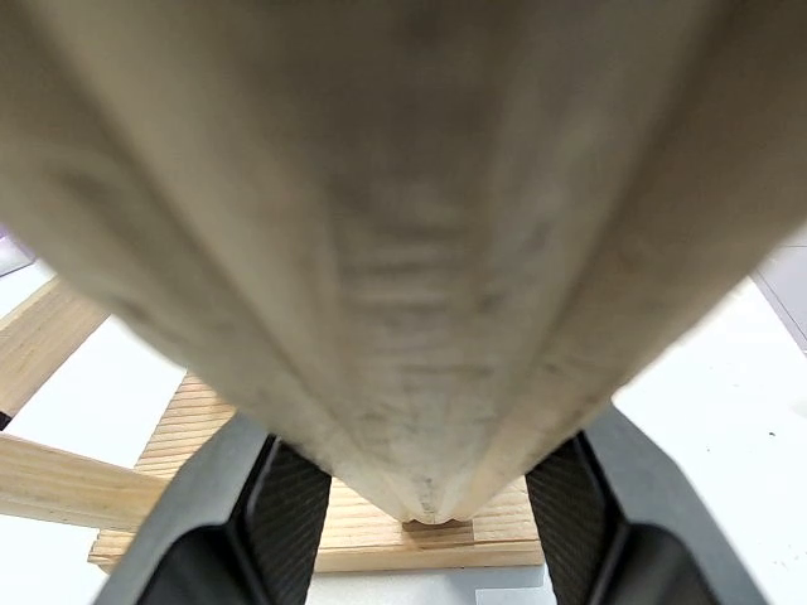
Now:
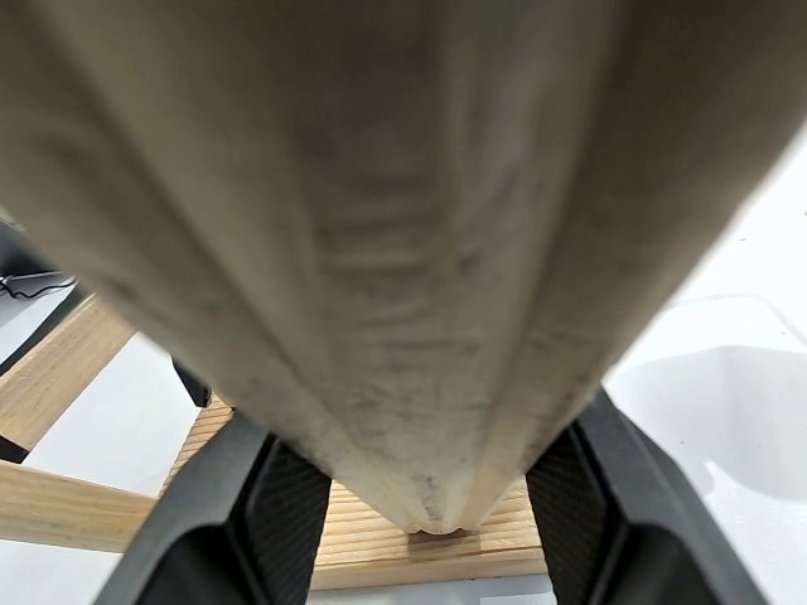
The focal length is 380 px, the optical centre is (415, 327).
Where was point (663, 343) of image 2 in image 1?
hidden
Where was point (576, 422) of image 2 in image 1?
on the gripper
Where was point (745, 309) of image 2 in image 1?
hidden
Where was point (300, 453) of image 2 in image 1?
on the gripper
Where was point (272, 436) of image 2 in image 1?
on the gripper
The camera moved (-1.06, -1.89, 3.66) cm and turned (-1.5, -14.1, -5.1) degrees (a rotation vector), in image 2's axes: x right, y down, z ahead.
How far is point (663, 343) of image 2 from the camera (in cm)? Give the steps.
Match in image 1: hidden, so can't triangulate
Depth ≈ 23.6 cm
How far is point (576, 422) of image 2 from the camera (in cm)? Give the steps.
Match in image 1: it moves with the camera, so can't triangulate
Depth ≈ 6.5 cm
